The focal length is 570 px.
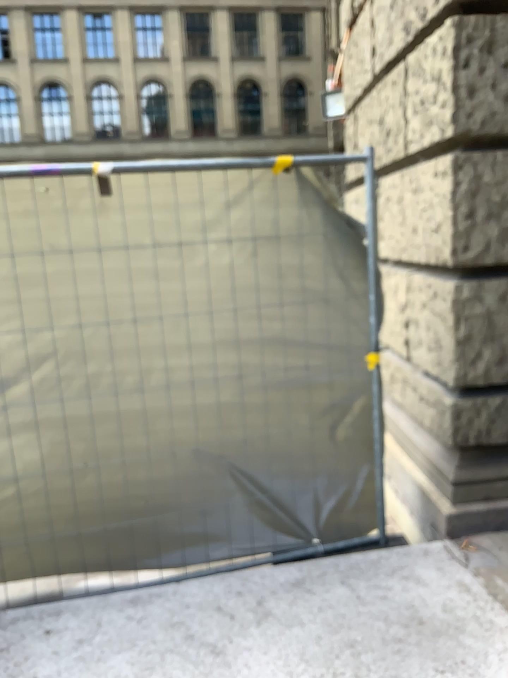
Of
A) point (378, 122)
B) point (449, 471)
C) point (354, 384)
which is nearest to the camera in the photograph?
point (449, 471)

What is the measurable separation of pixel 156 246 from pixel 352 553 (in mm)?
1583

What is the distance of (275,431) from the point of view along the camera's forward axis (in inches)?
114

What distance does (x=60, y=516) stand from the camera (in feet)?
9.30

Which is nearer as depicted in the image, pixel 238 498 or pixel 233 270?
pixel 233 270

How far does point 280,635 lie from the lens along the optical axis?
1985 mm

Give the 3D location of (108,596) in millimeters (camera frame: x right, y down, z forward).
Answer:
(-589, 1039, 2309)

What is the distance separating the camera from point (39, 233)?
238cm

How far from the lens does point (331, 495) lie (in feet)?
9.36

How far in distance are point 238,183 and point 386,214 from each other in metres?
1.02

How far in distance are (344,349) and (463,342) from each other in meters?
0.55

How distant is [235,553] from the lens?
275 centimetres

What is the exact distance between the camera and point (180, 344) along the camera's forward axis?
108 inches

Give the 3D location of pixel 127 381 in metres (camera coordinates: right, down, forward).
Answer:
(-0.62, 0.21, 2.77)

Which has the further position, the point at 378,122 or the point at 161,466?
the point at 378,122

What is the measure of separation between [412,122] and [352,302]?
2.81 ft

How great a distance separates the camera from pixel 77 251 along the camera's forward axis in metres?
2.47

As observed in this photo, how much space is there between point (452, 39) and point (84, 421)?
2.31 metres

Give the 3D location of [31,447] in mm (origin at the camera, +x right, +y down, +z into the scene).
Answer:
(-1066, 528, 2744)

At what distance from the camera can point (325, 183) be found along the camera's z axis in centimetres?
252

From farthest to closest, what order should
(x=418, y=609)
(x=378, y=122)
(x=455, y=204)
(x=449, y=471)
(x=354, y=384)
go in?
1. (x=378, y=122)
2. (x=354, y=384)
3. (x=449, y=471)
4. (x=455, y=204)
5. (x=418, y=609)

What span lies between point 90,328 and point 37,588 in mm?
1130

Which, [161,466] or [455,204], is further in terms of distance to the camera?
[161,466]
